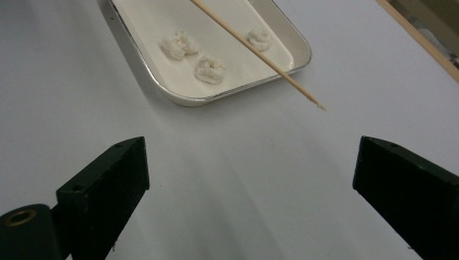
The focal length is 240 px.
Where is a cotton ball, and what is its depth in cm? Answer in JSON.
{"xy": [209, 73], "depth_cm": 17.4}
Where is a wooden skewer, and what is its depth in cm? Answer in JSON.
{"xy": [279, 70], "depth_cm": 18.9}
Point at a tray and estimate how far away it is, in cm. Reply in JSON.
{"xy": [142, 20], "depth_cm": 19.4}
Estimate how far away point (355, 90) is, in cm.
23.8
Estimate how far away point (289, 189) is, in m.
0.161
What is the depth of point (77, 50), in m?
0.164
